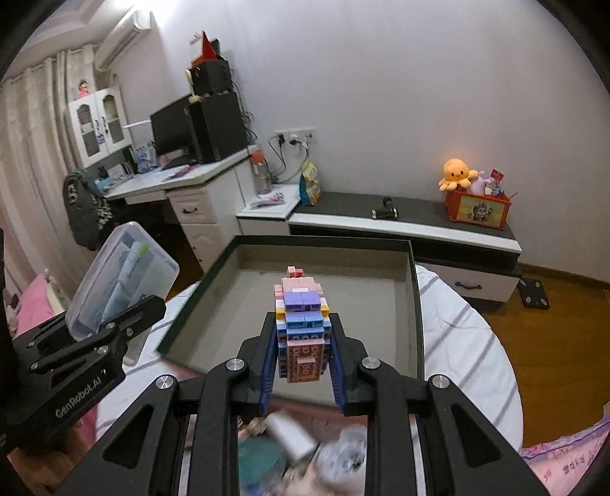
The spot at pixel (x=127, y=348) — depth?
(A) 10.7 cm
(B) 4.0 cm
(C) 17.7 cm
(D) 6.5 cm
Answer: A
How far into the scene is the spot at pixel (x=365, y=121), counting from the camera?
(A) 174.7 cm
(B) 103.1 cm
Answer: B
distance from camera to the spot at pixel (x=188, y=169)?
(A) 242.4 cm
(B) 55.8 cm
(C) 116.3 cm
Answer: C
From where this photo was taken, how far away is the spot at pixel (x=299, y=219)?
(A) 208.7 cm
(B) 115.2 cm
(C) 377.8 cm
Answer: B
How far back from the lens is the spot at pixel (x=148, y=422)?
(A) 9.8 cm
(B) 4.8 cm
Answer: B
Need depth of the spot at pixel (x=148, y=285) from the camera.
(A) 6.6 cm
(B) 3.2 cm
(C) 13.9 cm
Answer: C
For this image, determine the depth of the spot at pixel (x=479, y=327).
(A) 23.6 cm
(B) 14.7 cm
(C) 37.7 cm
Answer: A
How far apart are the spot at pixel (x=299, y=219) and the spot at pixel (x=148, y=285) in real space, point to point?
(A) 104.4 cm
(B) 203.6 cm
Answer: A
